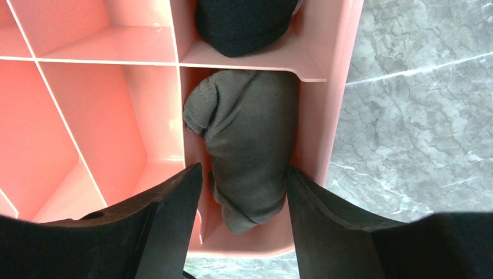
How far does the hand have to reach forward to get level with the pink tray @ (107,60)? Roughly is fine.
12 millimeters
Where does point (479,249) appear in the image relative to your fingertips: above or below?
Below
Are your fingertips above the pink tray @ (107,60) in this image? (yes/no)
No
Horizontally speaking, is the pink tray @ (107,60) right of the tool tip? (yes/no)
No
